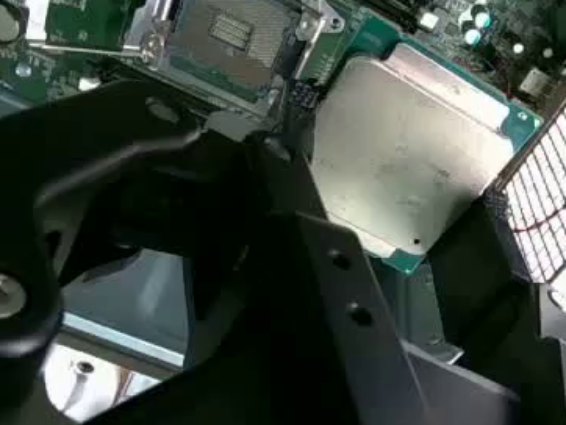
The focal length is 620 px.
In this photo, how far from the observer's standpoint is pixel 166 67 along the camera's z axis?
0.35 metres

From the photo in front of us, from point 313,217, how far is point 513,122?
0.07 meters

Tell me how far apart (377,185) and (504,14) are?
21.3cm

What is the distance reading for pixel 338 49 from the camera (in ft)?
1.10

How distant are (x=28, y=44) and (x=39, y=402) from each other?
0.33 m

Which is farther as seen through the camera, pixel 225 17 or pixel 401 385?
pixel 225 17

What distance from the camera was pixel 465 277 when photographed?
0.456ft

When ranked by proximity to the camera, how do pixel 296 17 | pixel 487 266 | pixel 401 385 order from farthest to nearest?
pixel 296 17 → pixel 487 266 → pixel 401 385

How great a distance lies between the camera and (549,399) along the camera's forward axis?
0.09 meters

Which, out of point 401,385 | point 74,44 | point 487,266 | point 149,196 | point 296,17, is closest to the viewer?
point 401,385

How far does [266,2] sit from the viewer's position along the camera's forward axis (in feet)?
1.07

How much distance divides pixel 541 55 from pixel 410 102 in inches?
8.46

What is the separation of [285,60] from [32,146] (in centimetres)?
26.6

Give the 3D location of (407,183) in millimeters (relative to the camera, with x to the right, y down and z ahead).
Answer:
(29, -7, 145)

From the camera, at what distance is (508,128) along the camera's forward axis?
0.466ft

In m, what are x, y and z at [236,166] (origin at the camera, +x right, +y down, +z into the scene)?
(-0.008, -0.008, 0.114)

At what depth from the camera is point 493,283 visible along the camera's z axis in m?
0.13

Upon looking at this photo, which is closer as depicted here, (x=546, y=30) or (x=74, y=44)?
(x=546, y=30)

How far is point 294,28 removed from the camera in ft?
1.08

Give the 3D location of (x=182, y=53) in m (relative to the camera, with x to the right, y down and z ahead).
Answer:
(-0.053, -0.085, 0.346)

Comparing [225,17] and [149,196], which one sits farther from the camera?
[225,17]

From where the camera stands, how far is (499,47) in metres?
0.32

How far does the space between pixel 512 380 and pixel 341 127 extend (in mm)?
68
